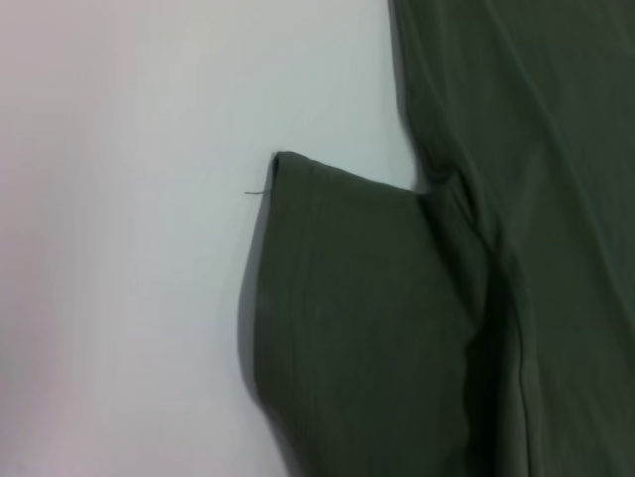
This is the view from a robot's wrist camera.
Less than 81 mm from the camera: is that where the surface at <44, 35> is? Answer yes or no. -> no
What depth would a depth sensor at the camera report for the surface at <585, 78>? -> The scene depth at the surface at <585, 78> is 380 mm.
Of the surface at <139, 219> and the surface at <500, 146>, which is a longer way from the camera? -> In this photo, of the surface at <139, 219> and the surface at <500, 146>, the more distant one is the surface at <500, 146>.
Find the distance between the surface at <149, 368> and the surface at <491, 329>. -> The 3D distance between the surface at <149, 368> and the surface at <491, 329> comes to 145 mm.
Pick the farther one: the surface at <416, 94> or the surface at <149, 368>. -> Depth comparison of the surface at <416, 94> and the surface at <149, 368>: the farther is the surface at <416, 94>.
Give me the depth of the surface at <491, 329>. -> From the viewpoint of this photo, the surface at <491, 329> is 256 mm away.
